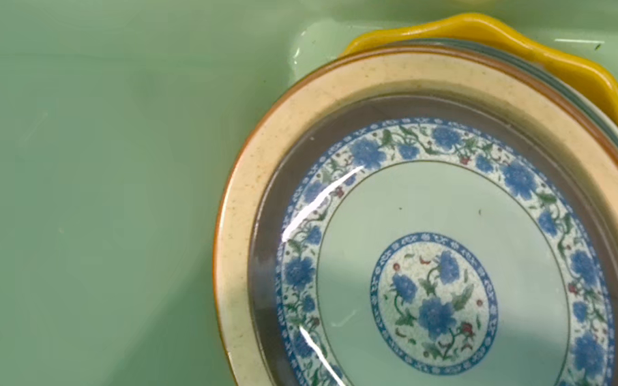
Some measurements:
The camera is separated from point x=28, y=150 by 0.169 m.
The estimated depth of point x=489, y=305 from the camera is 0.158 m.
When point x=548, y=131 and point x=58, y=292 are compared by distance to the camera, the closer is point x=548, y=131.
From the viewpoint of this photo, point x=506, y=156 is 0.139 m away.
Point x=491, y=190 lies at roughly 0.149 m from the camera.
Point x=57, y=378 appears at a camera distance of 0.189 m.
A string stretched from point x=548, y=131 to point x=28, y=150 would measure 0.158 m.
